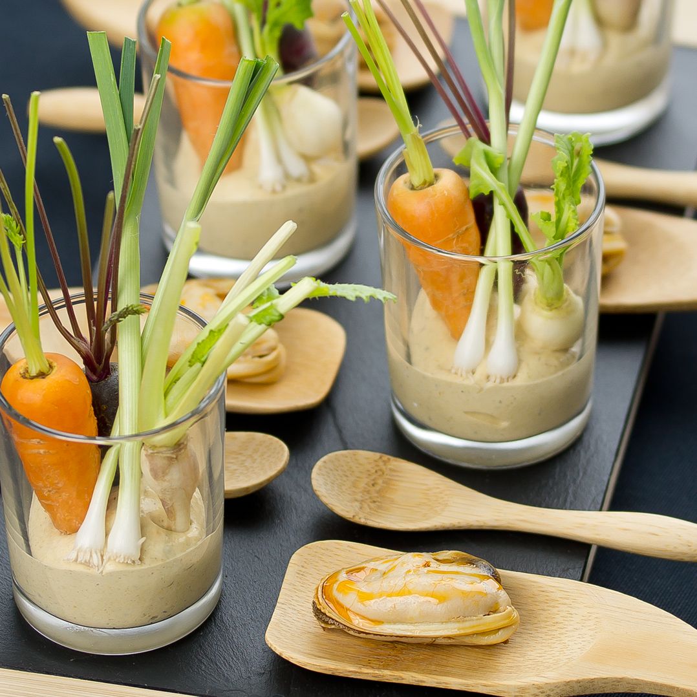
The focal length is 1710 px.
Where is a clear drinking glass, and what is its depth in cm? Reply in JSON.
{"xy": [430, 343], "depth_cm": 44.4}
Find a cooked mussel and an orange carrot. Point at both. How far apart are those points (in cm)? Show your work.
Cooked mussel: at (418, 600), depth ≈ 39.8 cm
Orange carrot: at (444, 233), depth ≈ 43.1 cm
Difference in the image plane ≈ 8.8 cm
Depth difference = 43.1 − 39.8 = 3.3 cm
Distance = √(difference in the image plane² + depth difference²) = √(8.8² + 3.3²) = 9.4 cm
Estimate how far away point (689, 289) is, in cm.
50.7
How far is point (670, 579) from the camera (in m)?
0.493
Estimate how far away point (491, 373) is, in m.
0.438
